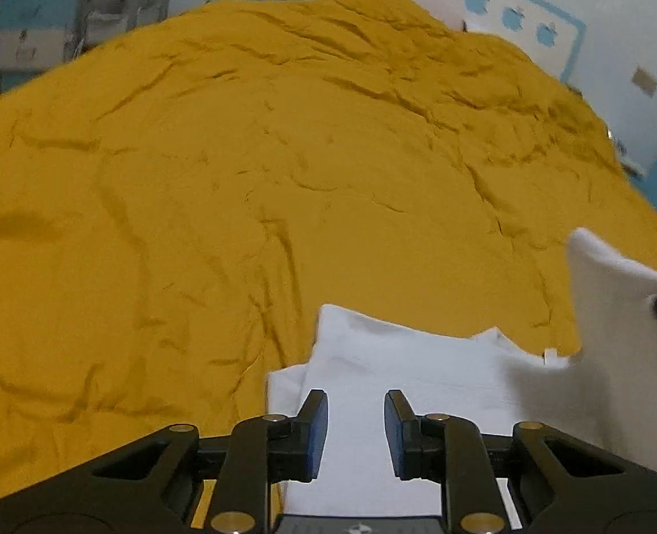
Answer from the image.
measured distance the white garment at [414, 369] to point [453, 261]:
17.1 cm
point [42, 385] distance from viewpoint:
21.4 cm
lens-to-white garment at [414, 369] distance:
30.9 cm
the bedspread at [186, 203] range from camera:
38.3 cm
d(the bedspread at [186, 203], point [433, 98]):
77.9 cm
